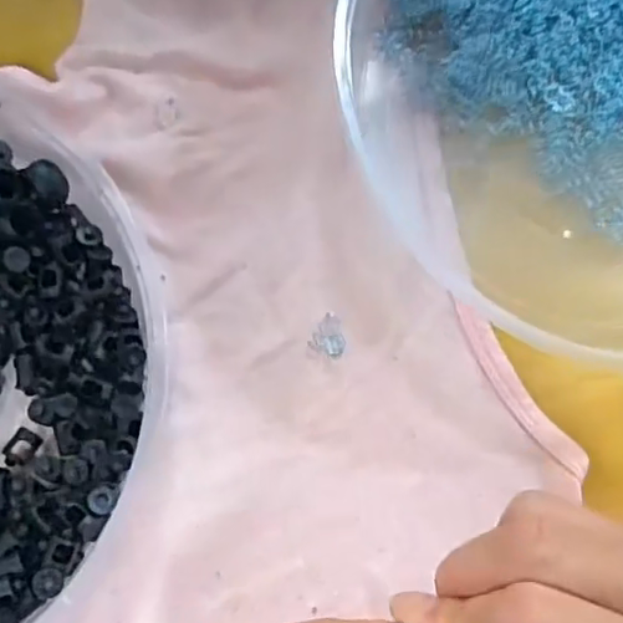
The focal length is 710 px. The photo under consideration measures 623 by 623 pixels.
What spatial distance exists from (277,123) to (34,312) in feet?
0.414

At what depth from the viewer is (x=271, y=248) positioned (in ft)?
0.978

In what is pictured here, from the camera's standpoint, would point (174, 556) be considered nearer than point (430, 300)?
Yes

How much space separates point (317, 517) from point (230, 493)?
0.115 ft

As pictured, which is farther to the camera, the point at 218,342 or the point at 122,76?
the point at 122,76

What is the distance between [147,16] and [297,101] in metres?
0.072

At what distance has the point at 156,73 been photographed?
316 millimetres

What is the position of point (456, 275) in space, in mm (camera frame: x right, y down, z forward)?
(60, -13, 292)

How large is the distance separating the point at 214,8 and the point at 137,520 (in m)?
0.215

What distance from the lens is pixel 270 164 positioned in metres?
0.308

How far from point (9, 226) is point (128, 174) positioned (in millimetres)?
52

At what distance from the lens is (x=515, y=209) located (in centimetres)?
30.0

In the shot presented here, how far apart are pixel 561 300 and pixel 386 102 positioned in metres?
0.110

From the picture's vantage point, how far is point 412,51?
1.028ft

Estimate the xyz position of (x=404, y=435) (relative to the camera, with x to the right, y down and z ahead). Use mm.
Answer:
(37, 51, 273)

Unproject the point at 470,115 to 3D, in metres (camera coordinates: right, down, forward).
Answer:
(0.068, -0.080, 0.310)

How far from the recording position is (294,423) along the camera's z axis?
275 mm

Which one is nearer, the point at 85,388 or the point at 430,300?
the point at 85,388

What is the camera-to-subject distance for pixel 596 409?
0.908 feet

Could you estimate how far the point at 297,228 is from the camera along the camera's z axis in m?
0.301

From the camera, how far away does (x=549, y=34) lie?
12.34 inches
